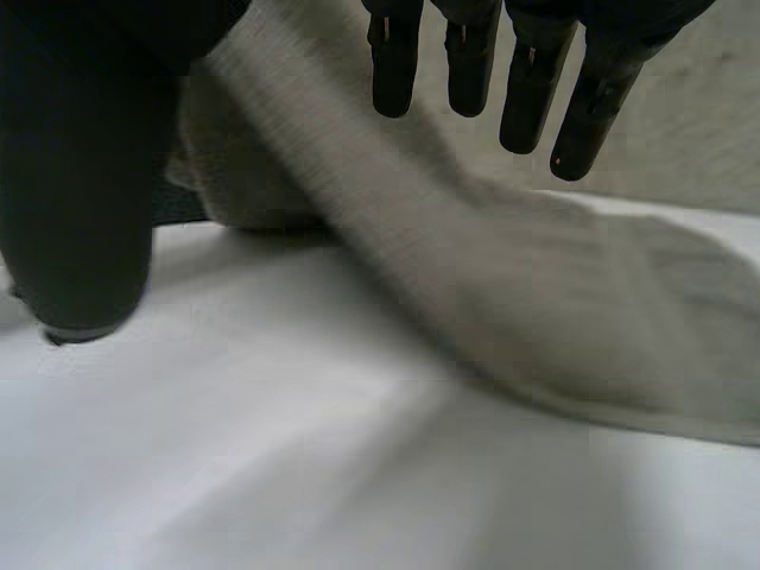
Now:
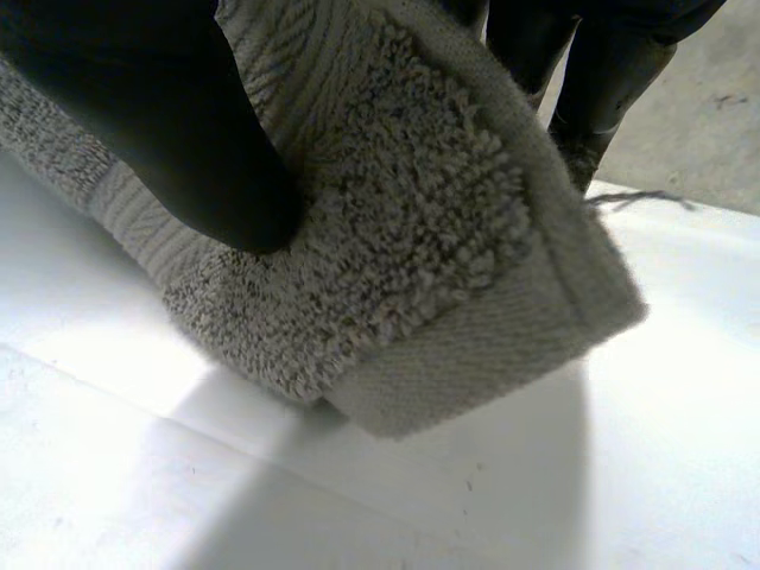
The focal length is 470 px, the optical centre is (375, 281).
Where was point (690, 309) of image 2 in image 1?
out of view
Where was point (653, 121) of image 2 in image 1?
out of view
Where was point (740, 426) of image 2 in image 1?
out of view
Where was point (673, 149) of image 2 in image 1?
out of view
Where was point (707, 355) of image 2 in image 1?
out of view
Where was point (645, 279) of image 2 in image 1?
out of view
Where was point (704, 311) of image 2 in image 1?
out of view
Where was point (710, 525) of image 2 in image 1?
out of view
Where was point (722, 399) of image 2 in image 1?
out of view
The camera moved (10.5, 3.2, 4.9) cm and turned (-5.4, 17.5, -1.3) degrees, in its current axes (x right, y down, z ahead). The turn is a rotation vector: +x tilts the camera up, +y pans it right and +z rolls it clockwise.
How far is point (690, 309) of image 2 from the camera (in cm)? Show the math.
In image 1: out of view, so can't triangulate
Depth by eye: about 22.3 cm
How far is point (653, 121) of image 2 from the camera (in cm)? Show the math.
In image 1: out of view, so can't triangulate
Depth by eye: about 51.3 cm
